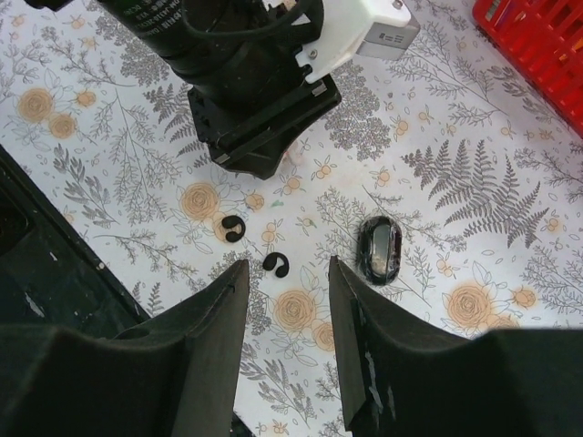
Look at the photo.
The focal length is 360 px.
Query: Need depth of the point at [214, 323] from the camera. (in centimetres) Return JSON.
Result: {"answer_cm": 8.5}
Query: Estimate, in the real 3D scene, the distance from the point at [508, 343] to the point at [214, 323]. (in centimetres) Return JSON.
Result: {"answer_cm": 6.6}
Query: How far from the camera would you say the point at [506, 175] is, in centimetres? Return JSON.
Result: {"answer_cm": 37.0}
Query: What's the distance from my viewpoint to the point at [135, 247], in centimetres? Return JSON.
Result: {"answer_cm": 36.4}
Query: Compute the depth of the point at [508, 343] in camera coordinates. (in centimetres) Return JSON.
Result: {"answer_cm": 3.4}
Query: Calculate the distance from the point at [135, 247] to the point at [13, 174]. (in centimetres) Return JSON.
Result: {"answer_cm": 15.8}
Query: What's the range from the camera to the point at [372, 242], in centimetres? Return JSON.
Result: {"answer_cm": 33.8}
